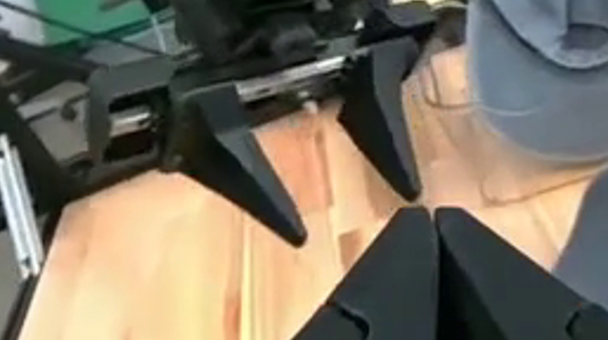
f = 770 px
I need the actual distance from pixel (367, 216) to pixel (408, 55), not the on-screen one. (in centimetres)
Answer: 28.3 centimetres
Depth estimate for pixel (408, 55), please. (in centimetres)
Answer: 39.0 centimetres
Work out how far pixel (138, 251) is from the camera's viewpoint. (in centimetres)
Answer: 76.6 centimetres
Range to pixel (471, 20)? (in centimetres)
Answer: 60.3 centimetres
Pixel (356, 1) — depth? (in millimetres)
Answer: 374 millimetres
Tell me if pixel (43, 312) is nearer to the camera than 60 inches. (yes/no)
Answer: yes
